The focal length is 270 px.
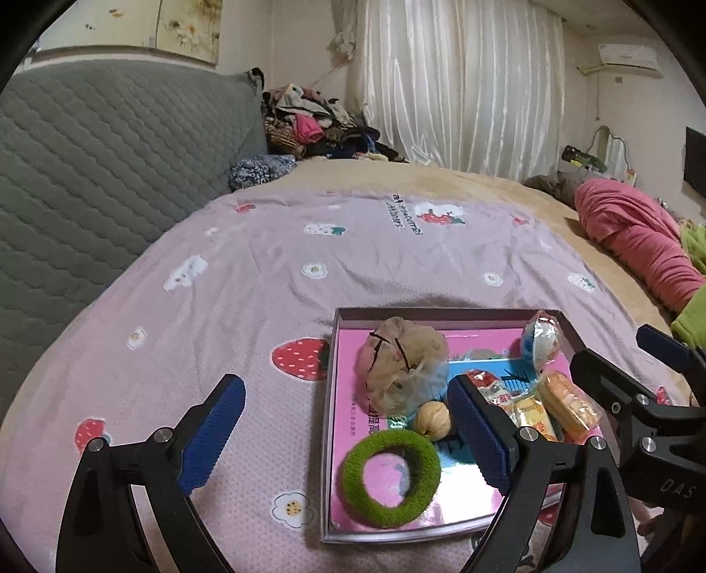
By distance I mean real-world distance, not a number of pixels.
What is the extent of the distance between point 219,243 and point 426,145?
2208 millimetres

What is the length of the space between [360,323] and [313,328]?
0.176 feet

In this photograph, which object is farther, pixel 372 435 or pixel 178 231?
pixel 178 231

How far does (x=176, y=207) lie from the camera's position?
639 millimetres

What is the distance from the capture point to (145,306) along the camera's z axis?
1.037 feet

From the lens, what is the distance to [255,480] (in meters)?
0.172

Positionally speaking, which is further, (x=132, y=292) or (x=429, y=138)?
(x=429, y=138)

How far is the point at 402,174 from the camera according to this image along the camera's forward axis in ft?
3.516

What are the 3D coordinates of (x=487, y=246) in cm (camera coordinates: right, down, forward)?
(27.0, -10.8, 47.6)

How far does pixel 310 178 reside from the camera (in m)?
0.966

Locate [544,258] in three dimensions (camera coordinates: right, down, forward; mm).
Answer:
(406, -89, 454)

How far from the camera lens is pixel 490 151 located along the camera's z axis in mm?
2077

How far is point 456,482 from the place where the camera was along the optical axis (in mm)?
171

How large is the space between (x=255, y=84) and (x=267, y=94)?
371 mm

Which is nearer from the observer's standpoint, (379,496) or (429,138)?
(379,496)

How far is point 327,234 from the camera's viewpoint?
49.0 centimetres

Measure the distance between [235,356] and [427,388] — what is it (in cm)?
19.7

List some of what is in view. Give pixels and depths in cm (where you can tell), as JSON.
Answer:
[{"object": "strawberry-print bedspread", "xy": [264, 273], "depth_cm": 39.0}, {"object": "green hair ring", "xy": [390, 476]}]
